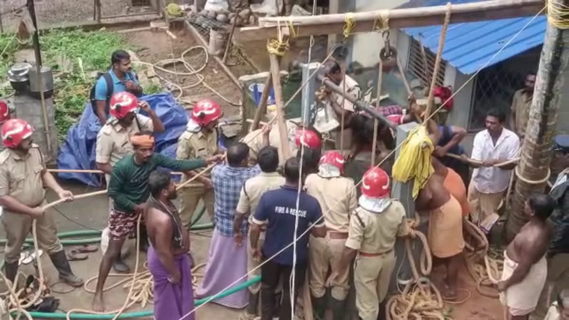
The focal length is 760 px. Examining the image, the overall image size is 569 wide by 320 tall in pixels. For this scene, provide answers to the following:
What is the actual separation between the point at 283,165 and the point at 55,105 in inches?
232

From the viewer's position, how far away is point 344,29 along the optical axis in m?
6.24

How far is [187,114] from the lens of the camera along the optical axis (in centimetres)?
1059

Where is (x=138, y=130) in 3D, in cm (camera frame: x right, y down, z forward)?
(-155, -31, 807)

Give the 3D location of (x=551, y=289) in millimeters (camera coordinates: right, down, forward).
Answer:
(2517, 1226, 7199)

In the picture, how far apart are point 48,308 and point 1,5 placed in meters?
10.5

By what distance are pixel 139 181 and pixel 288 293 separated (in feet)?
5.90

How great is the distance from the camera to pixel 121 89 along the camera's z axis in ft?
29.7

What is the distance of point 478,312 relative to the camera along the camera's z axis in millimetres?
7340

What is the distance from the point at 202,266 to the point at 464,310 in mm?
2774

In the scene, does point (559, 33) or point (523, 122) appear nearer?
point (559, 33)

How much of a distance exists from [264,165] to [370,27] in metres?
1.51

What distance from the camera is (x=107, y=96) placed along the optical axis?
8.98 meters

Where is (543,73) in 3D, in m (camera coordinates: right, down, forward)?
(2.36, -0.79, 6.95)

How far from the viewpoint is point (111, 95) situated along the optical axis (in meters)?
8.96

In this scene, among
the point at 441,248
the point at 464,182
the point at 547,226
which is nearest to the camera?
the point at 547,226

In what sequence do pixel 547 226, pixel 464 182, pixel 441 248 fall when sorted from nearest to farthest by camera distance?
pixel 547 226 < pixel 441 248 < pixel 464 182

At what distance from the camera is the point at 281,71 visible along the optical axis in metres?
11.4

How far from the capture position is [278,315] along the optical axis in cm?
716

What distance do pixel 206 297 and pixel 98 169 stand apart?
214 centimetres

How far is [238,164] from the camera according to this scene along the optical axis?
7055 mm
